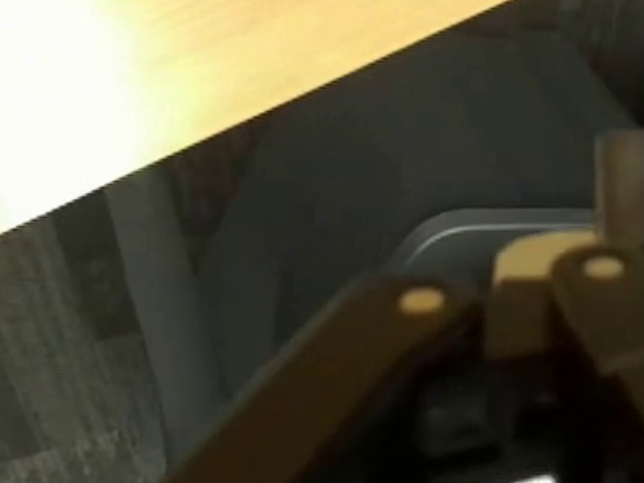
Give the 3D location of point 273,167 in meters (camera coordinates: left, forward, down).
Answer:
(0.057, 1.508, -0.095)

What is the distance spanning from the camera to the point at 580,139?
141.7 centimetres

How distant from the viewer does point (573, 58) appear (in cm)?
155.1

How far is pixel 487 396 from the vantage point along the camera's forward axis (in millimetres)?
114

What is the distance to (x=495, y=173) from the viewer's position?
1.316 m

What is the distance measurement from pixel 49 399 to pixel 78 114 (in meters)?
1.554

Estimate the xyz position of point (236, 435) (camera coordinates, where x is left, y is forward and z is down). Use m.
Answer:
(0.007, 0.101, 0.016)

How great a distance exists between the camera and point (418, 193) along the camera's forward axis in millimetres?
1257

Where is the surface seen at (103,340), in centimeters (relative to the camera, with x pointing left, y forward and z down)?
(30.1, 178.2, 14.0)

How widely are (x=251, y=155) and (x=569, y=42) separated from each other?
45.4 centimetres

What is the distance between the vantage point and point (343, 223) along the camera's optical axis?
1.338 meters

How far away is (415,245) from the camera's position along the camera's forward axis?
1.207 metres

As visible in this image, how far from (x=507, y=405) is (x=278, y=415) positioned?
24mm

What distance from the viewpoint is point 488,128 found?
4.514 feet

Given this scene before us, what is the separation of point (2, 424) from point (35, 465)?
0.136m

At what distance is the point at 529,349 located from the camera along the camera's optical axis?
113 millimetres
